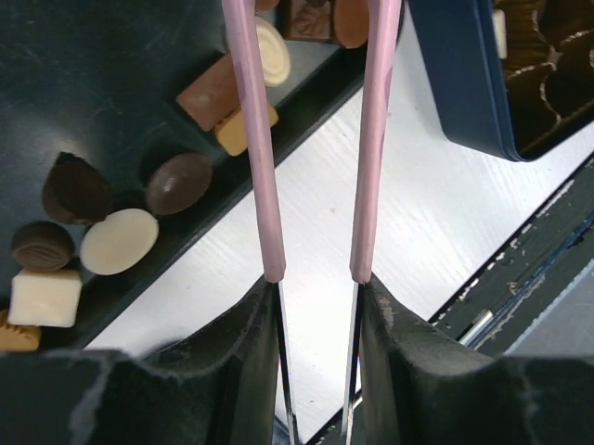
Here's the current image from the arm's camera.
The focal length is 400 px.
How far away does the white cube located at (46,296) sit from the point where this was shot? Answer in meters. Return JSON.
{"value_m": 0.201}

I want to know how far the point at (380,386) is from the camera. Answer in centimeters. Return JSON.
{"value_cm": 6.8}

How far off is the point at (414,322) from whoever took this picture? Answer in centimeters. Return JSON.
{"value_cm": 9.2}

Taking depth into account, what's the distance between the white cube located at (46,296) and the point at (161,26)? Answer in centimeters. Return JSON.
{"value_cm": 14.0}

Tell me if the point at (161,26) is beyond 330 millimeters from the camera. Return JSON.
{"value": false}

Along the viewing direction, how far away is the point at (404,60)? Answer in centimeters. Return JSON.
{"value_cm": 23.9}

